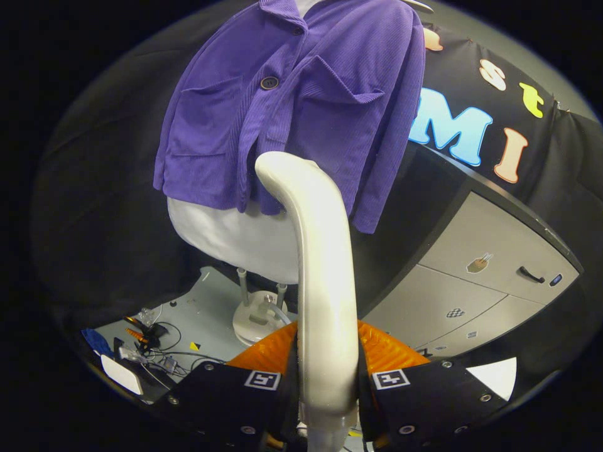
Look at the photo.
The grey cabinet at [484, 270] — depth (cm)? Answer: 21.0 cm
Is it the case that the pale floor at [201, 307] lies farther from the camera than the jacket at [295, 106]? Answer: Yes
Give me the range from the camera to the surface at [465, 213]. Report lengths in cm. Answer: 18.3 cm
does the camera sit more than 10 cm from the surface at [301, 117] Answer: Yes
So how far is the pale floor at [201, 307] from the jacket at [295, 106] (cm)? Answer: 104.3 cm
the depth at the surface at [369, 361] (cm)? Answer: 7.4 cm
